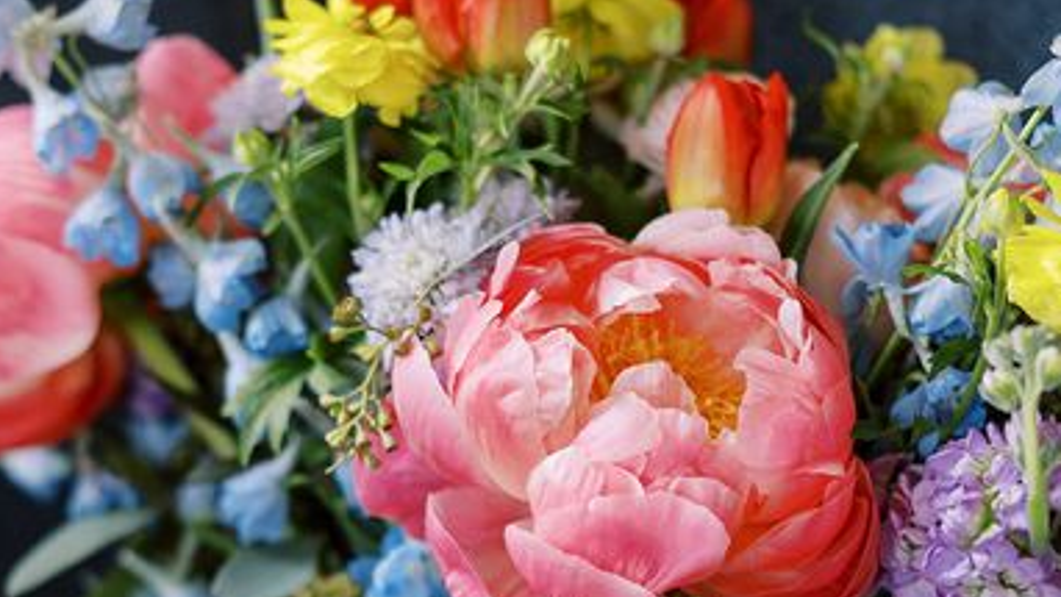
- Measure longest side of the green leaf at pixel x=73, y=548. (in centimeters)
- approx. 5.0 cm
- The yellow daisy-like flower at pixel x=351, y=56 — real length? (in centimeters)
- approx. 4.5 cm
